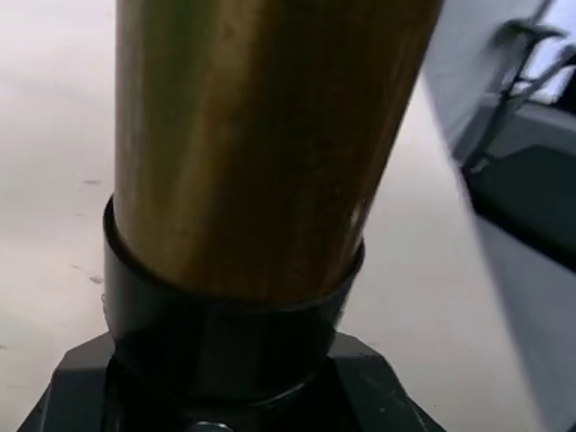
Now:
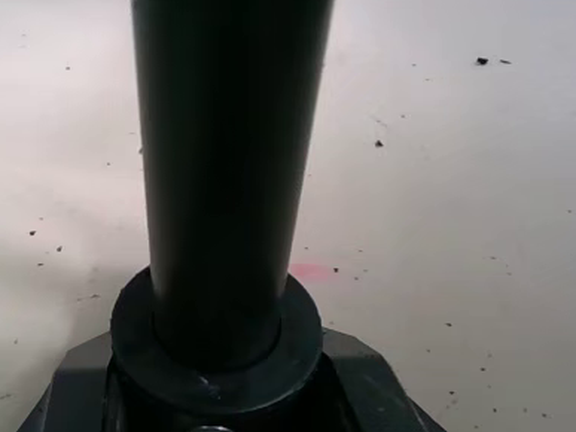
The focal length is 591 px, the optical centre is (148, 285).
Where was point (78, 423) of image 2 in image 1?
on the gripper
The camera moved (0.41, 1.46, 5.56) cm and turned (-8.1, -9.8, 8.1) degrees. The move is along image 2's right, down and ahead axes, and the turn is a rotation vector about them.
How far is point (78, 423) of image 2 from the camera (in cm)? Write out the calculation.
Same point in image 1: it moves with the camera, so can't triangulate
Estimated depth ≈ 6.8 cm
